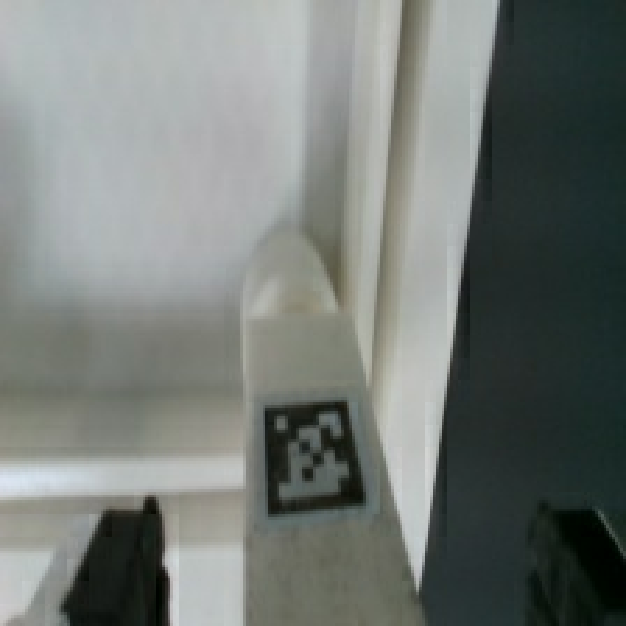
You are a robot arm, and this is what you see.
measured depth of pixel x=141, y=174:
14.6 centimeters
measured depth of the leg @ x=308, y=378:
10.8 centimeters
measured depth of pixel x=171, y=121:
14.5 centimeters
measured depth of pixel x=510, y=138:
16.9 centimeters
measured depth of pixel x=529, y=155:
17.2 centimeters
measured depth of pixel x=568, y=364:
19.4 centimeters
